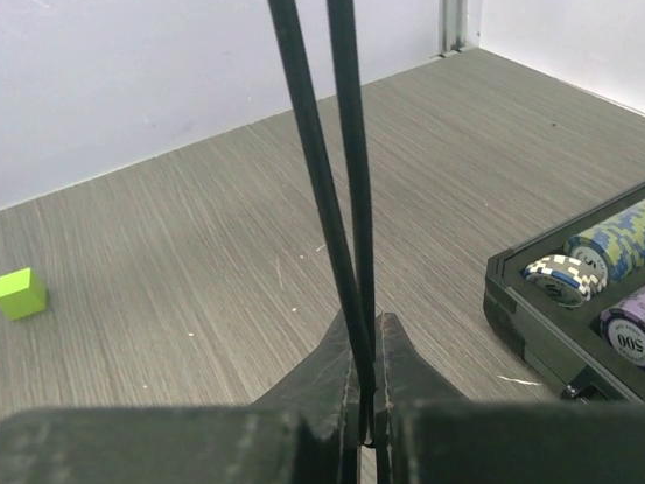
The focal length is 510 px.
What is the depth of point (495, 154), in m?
0.49
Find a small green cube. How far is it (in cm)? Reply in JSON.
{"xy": [19, 292], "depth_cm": 36.4}
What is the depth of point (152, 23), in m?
0.55
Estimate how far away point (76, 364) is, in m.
0.34
